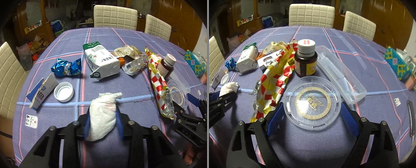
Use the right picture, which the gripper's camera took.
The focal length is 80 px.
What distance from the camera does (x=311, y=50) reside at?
0.123 m

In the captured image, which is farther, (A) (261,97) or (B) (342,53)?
(B) (342,53)

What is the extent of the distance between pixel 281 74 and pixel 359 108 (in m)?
0.163

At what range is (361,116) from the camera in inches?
4.70

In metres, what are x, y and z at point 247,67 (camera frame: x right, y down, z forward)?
(-0.163, -0.039, 0.148)

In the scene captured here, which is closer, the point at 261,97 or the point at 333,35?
the point at 261,97

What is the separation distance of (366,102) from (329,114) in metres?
0.089

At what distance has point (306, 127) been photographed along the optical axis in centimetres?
10.3

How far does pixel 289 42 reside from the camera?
265 mm

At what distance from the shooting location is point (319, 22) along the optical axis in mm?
549

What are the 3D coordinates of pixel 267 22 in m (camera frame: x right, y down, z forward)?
(-1.457, -1.980, 1.709)

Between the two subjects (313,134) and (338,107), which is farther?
(338,107)

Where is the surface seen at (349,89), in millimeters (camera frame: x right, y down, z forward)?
(74, 10, 149)

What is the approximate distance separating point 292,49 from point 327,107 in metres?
0.152

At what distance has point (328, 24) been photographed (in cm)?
55.8

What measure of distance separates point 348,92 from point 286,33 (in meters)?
0.395

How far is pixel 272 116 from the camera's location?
0.077m

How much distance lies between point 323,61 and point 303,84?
8.8 cm

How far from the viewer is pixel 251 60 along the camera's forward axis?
0.148 m

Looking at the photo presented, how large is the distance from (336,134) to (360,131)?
0.056 metres

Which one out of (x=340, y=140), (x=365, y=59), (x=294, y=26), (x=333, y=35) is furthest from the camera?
(x=294, y=26)

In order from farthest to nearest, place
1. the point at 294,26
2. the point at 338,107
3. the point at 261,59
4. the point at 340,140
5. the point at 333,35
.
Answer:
the point at 294,26 > the point at 333,35 > the point at 261,59 > the point at 338,107 > the point at 340,140

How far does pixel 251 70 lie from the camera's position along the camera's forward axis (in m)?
0.165
